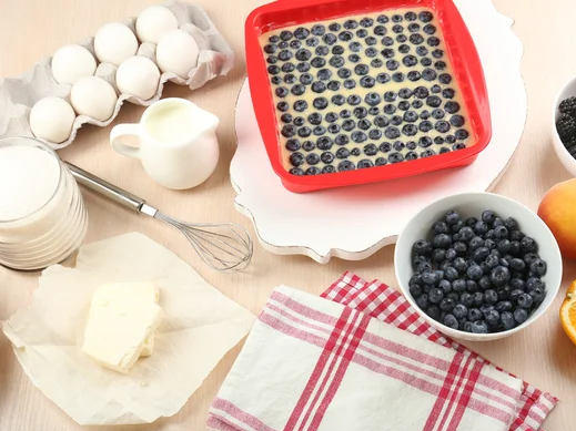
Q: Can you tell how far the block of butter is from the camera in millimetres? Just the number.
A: 1009
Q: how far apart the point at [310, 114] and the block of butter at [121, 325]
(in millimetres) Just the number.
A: 253
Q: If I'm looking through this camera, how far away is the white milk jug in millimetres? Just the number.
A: 1048
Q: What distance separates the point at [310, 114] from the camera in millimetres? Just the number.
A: 1094
